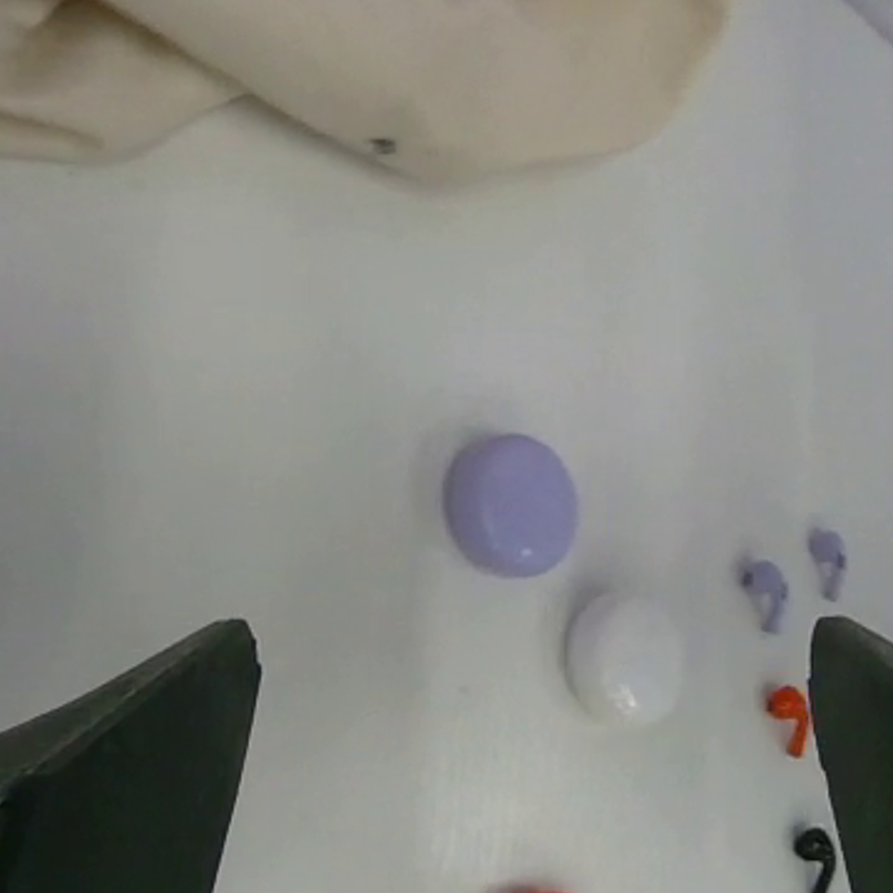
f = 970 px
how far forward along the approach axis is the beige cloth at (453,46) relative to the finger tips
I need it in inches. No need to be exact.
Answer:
That'd be 9 inches.
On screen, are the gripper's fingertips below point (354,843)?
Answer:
Nope.
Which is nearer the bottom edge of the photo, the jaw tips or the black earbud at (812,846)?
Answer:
The black earbud at (812,846) is closer to the bottom edge than the jaw tips.
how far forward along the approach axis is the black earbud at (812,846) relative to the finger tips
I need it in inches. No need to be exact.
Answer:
That'd be 3 inches.
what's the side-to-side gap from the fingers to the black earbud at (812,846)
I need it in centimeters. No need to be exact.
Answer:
My estimate is 12 centimeters right.
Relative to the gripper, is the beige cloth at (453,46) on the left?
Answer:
Yep
